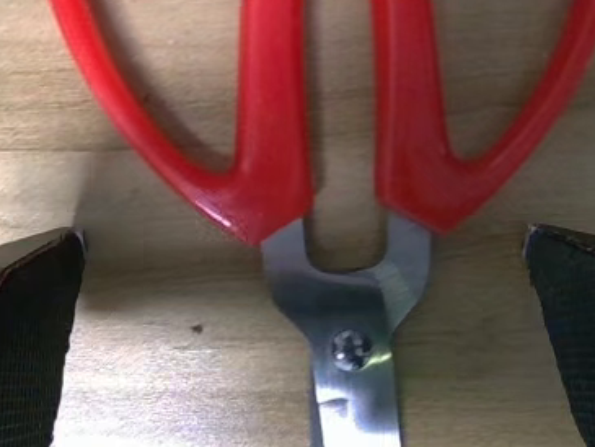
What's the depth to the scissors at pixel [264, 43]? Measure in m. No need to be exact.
0.10 m from the camera.
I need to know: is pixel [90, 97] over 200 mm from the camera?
no
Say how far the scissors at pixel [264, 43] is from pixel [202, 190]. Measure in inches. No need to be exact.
That's roughly 1 in.
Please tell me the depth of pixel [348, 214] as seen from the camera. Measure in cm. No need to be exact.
10 cm, roughly.
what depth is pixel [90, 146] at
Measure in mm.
About 101 mm.
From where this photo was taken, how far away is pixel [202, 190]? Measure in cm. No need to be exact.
Its depth is about 10 cm.
